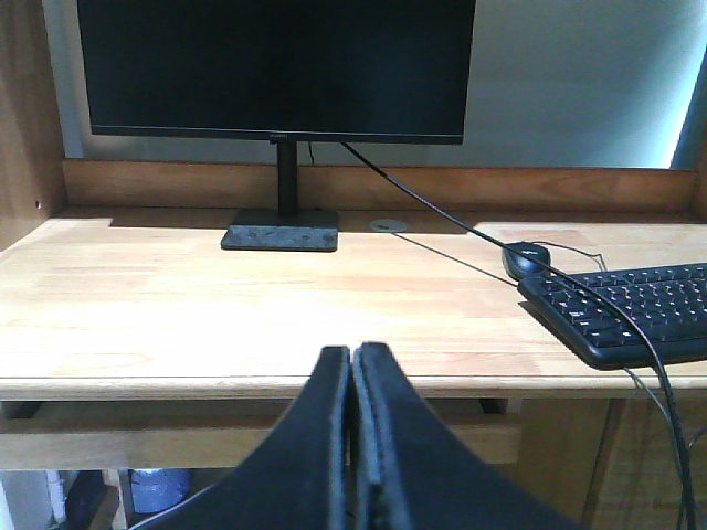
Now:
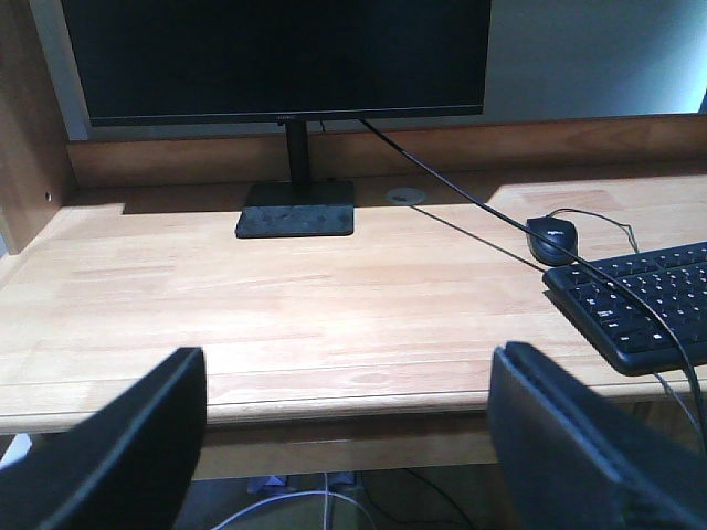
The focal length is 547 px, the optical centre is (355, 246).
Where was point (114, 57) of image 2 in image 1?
[121, 70]
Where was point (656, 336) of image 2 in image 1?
[626, 334]
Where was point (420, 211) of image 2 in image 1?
[401, 237]
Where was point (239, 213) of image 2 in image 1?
[225, 230]
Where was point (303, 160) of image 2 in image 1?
[291, 186]
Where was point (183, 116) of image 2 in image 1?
[181, 129]
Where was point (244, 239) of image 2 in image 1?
[229, 250]
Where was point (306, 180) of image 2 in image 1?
[293, 206]
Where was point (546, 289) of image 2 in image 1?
[520, 300]
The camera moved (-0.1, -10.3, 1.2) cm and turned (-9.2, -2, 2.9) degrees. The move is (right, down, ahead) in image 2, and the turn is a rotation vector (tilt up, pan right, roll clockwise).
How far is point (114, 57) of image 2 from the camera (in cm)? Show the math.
Match in image 1: (121, 70)
Lens distortion: small
Corrected for the turn = (121, 70) rotated by (9.2, 2, -2.9) degrees = (117, -17)
Parallax in y = -17 - 57 = -74 px
Pixels from centre = -17 - 246 = -263 px
Depth = (focal length * move down - pixels from centre * move ahead) / parallax = (547 * (-10.3) - (-263) * 1.2) / (-74) = (-5634.1 - (-315.6)) / (-74) = -5318.5 / (-74) = 71.9 cm
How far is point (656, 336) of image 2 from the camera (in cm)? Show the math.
Match in image 1: (626, 334)
Lens distortion: small
Corrected for the turn = (626, 334) rotated by (9.2, 2, -2.9) degrees = (649, 232)
Parallax in y = 232 - 336 = -104 px
Pixels from centre = 232 - 246 = -14 px
Depth = (focal length * move down - pixels from centre * move ahead) / parallax = (547 * (-10.3) - (-14) * 1.2) / (-104) = (-5634.1 - (-16.8)) / (-104) = -5617.3 / (-104) = 54.0 cm
